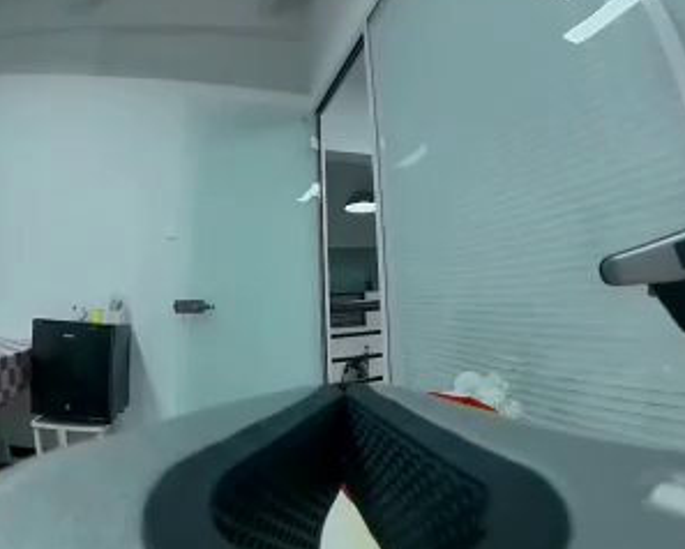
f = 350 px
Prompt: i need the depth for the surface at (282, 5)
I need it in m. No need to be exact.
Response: 2.38 metres

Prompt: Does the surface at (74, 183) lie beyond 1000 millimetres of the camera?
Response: yes

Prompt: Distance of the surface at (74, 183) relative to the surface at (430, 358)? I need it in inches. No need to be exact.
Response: 87 inches

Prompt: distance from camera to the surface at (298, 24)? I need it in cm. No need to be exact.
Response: 243 centimetres

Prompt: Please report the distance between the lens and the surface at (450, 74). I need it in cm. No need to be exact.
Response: 92 centimetres

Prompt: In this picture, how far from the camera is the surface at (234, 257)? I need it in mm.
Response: 2105 millimetres

